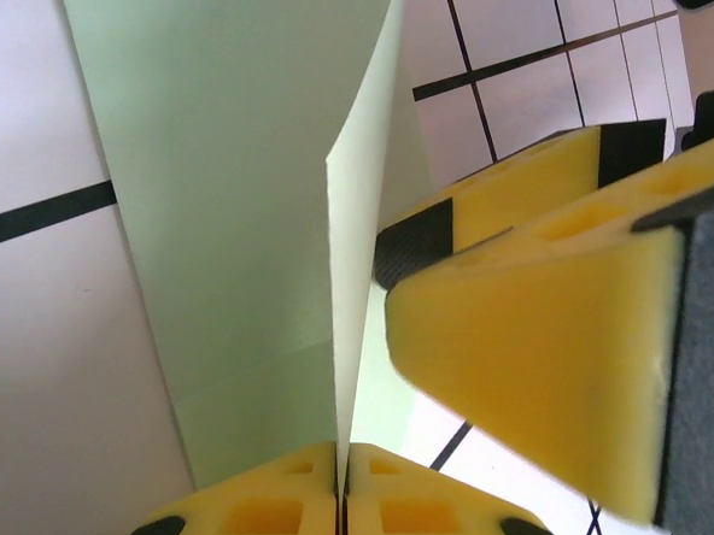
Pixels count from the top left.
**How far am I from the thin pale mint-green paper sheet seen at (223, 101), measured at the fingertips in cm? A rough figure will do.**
about 8 cm

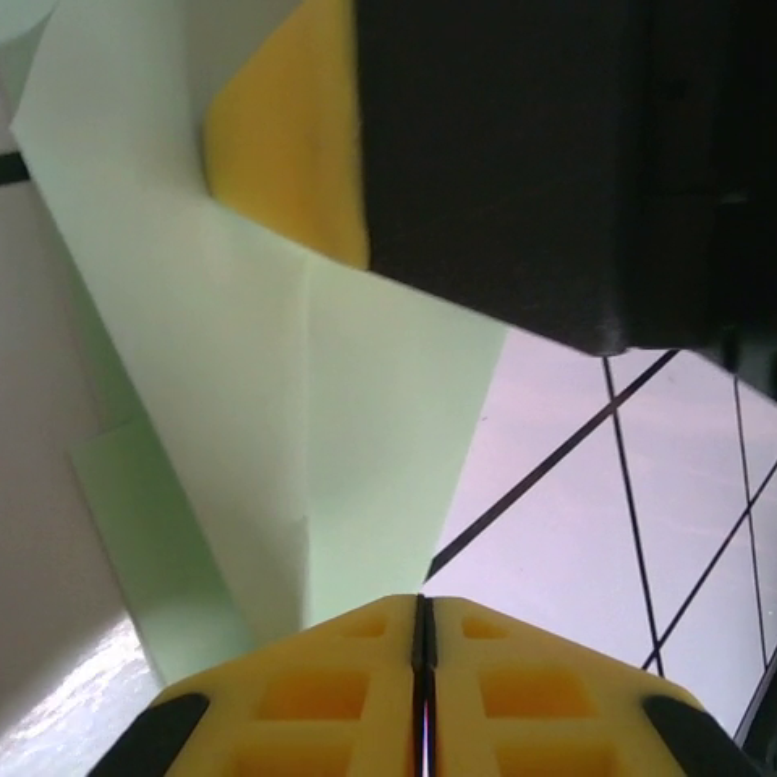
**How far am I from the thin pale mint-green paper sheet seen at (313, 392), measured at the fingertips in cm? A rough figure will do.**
about 5 cm

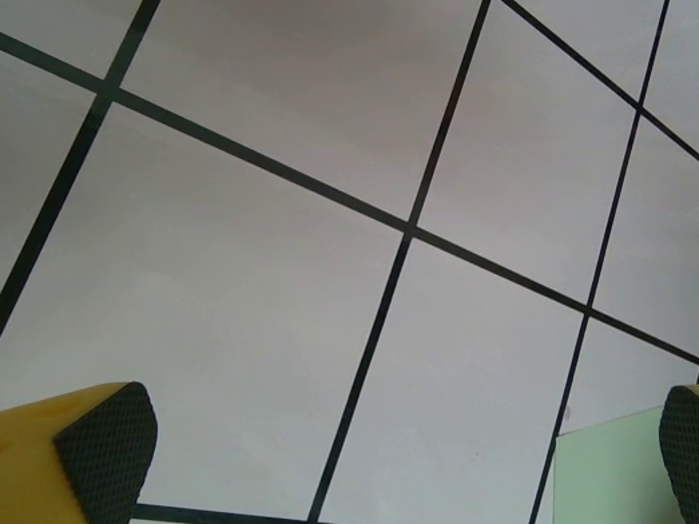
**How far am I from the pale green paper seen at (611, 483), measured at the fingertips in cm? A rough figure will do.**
about 20 cm

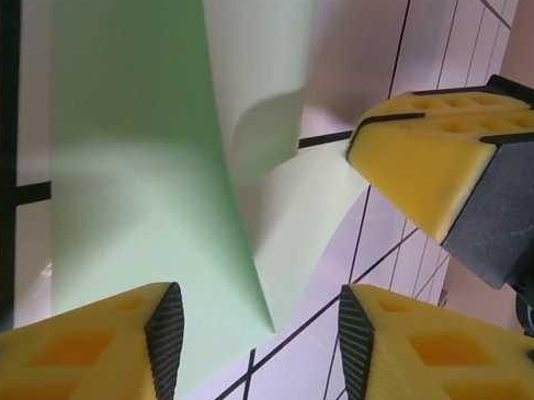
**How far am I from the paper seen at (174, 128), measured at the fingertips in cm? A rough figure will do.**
about 5 cm

